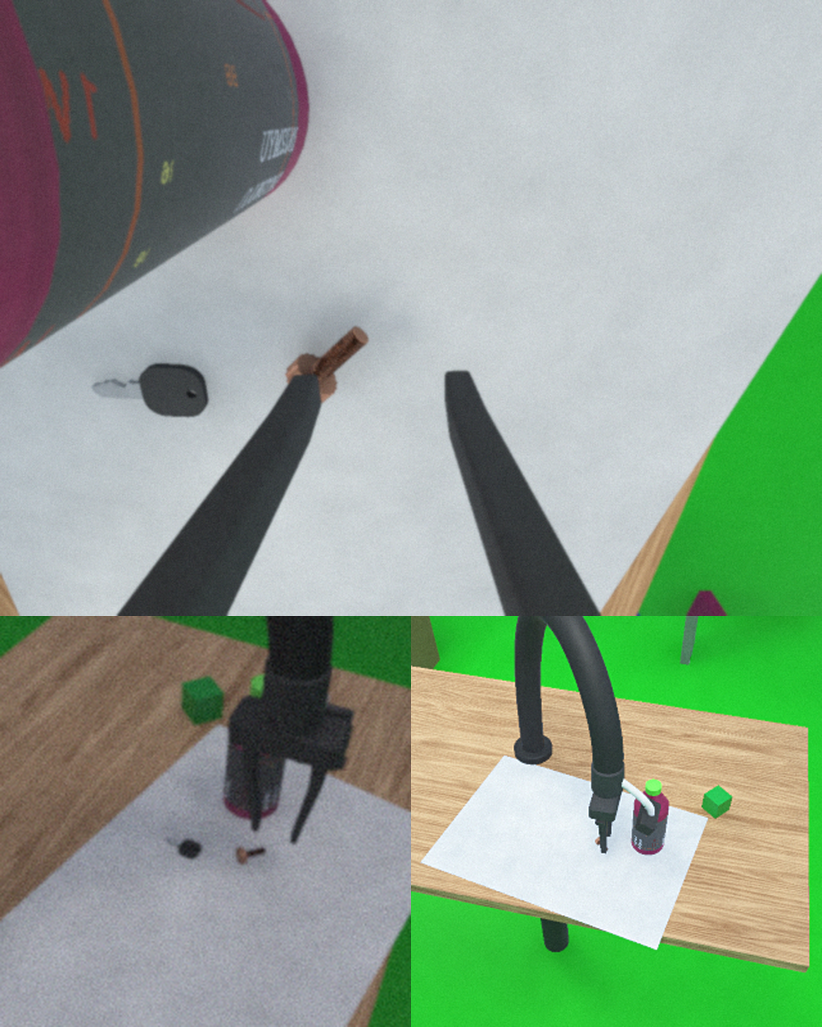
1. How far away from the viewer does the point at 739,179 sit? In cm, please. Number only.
13.4
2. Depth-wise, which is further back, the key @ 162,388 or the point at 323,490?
point at 323,490
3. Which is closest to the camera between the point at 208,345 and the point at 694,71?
point at 694,71
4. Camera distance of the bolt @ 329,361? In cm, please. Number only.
14.5
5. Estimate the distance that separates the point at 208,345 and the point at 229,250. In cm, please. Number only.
4.1
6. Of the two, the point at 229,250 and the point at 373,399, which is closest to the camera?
point at 229,250
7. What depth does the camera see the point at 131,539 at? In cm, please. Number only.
20.3
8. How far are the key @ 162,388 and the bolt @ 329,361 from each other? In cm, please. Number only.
7.2
